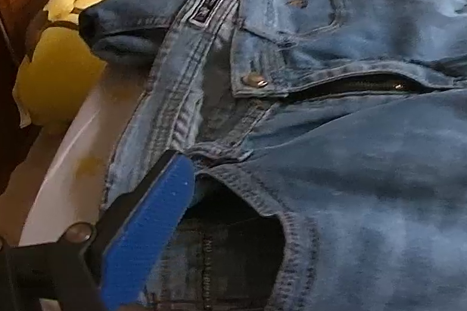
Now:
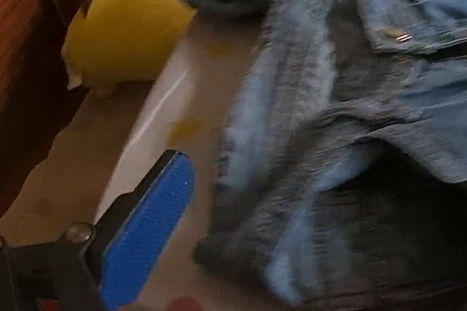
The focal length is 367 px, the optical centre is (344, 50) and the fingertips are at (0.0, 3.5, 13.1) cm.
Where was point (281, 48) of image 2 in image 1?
[161, 95]
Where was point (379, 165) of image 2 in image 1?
[213, 198]
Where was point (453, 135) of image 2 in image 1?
[272, 175]
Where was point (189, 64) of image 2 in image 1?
[97, 109]
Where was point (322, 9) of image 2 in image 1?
[199, 59]
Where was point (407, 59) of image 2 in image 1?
[264, 102]
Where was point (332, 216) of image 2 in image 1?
[178, 239]
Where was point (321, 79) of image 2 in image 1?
[189, 122]
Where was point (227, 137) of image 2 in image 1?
[110, 172]
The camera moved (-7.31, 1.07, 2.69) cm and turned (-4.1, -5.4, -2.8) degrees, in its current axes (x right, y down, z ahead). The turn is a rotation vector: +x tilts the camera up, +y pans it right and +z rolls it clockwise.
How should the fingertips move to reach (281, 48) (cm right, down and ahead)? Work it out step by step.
Match in image 1: (161, 95)
Lens distortion: too large to triangulate
Depth ≈ 23.2 cm
Right of the camera = (x − centre x) × depth ÷ focal length = (281 − 344) × 23.2 ÷ 367 = -4.0 cm
Down from the camera = (y − centre y) × depth ÷ focal length = (48 − 50) × 23.2 ÷ 367 = -0.1 cm
Offset = (right, down, depth) − fingertips = (-4.0, -0.1, 23.2) − (0.0, 3.5, 13.1) = (-4.0, -3.6, 10.1) cm
Would closing now pinch that exact spot? no
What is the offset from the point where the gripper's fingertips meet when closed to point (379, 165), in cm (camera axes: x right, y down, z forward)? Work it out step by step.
Match in image 1: (213, 198)
Lens distortion: too large to triangulate
Depth ≈ 17.8 cm
Right of the camera ≈ 1.8 cm
Down from the camera ≈ 5.8 cm
Offset = (right, down, depth) − fingertips = (1.8, 5.8, 17.8) − (0.0, 3.5, 13.1) = (1.8, 2.3, 4.7) cm
Would closing now pinch that exact spot? no
